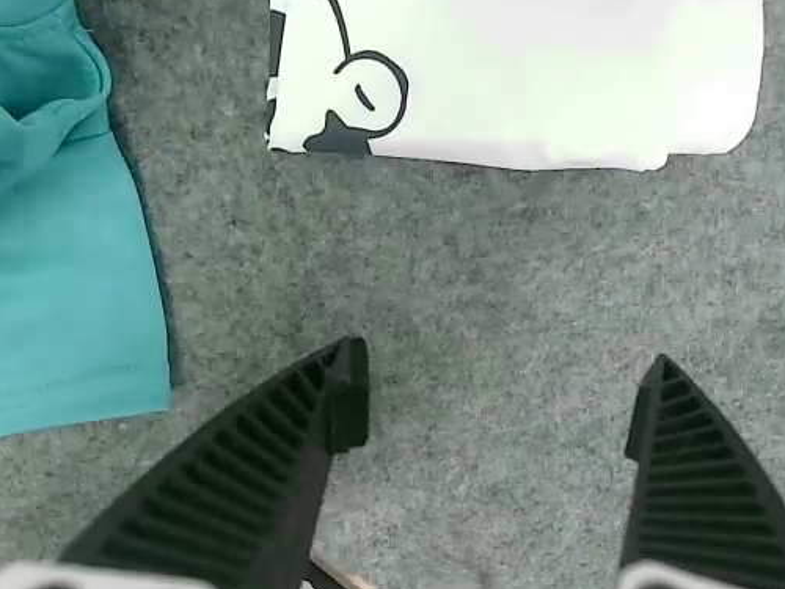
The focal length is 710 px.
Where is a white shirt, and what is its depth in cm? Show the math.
Position in the image: (558, 11)
Opposite edges: (270, 19), (763, 19)
Apparent size = 763 - 270 = 493 px
Real size: about 15.8 cm
Distance from the camera = focal length * real size / apparent size = 710 * 15.8 / 493 = 22.8 cm
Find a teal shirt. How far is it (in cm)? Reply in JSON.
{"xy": [7, 230], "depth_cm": 24.3}
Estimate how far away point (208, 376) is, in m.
0.260
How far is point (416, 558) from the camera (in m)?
0.282
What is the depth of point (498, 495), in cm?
27.8
